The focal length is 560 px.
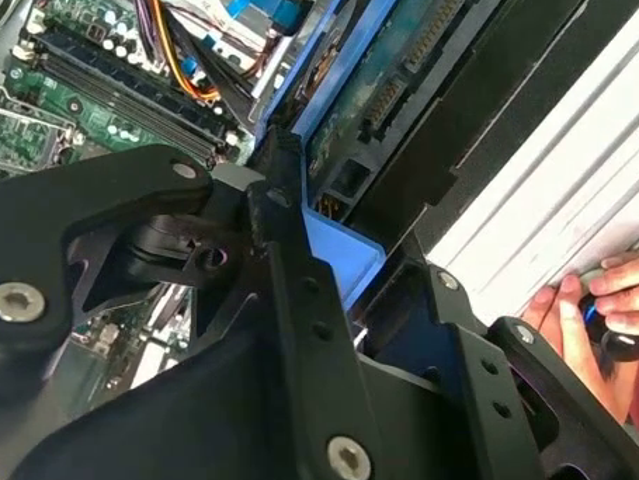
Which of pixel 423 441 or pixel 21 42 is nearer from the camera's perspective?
pixel 423 441

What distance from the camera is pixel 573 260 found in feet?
1.55

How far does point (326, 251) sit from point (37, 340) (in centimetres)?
7.0

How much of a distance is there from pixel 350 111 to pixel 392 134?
1.7cm

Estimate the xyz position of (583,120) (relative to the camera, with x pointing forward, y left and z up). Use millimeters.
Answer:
(409, -192, 88)

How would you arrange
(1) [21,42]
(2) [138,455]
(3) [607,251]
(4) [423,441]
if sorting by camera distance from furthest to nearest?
(3) [607,251]
(1) [21,42]
(4) [423,441]
(2) [138,455]

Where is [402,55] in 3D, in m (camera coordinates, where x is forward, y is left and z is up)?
(0.120, -0.018, 0.040)

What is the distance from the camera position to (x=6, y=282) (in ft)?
0.23

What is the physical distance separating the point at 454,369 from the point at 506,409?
0.035 feet

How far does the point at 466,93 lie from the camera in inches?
4.71

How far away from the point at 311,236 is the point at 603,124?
36.5 centimetres

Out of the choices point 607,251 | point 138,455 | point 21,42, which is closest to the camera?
point 138,455

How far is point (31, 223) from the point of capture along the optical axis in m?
0.08

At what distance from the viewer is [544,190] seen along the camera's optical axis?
1.437 ft

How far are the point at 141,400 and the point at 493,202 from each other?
40.9 centimetres

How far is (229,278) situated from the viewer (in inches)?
4.44

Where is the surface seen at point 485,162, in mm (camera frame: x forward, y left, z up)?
(235, -69, 33)

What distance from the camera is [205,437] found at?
6.9 cm

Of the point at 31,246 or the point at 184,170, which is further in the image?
the point at 184,170

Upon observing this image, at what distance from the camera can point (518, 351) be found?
0.387 feet

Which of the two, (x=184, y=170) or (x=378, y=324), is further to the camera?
(x=378, y=324)

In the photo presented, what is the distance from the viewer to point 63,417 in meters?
0.07
